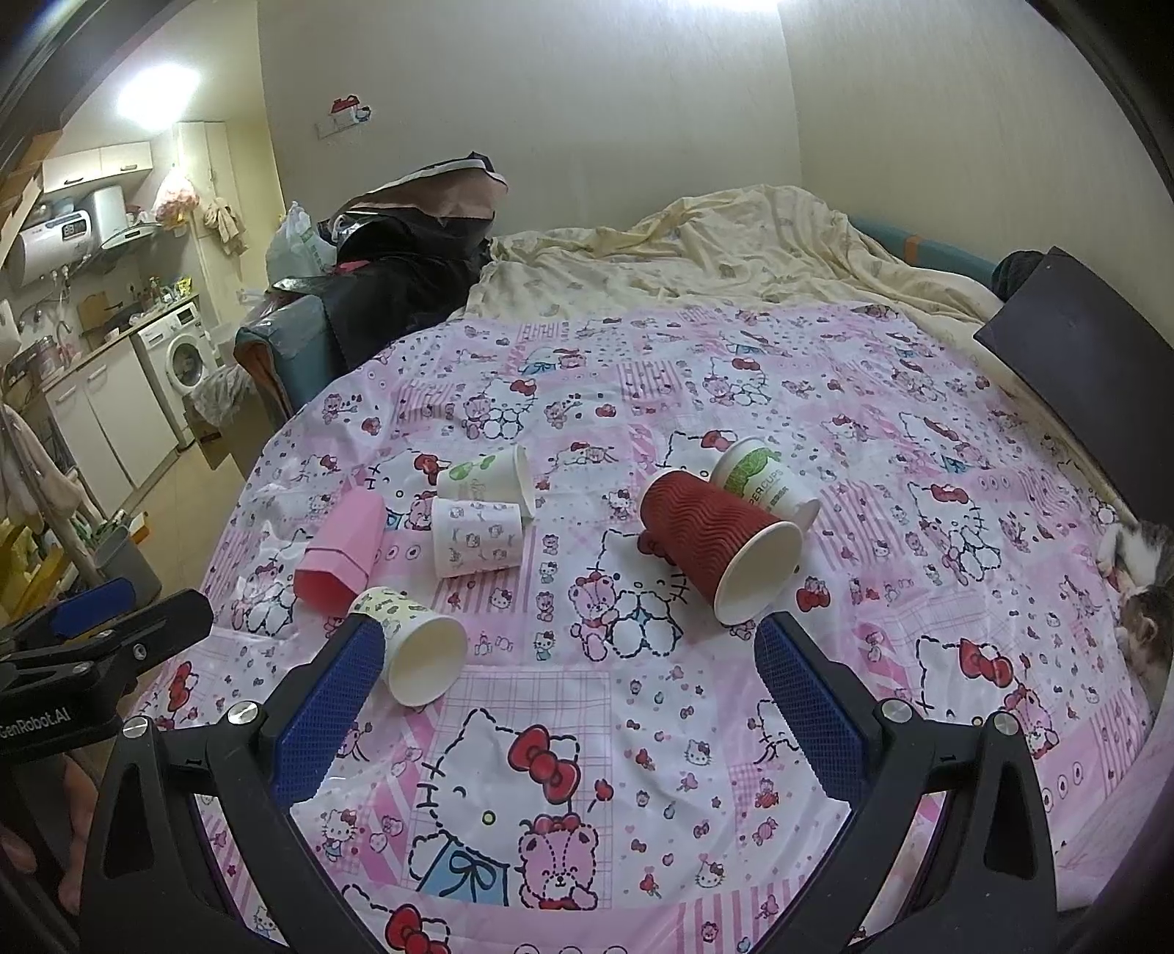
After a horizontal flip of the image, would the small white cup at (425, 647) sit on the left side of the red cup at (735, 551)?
no
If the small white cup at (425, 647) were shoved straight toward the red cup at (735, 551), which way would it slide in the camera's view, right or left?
right
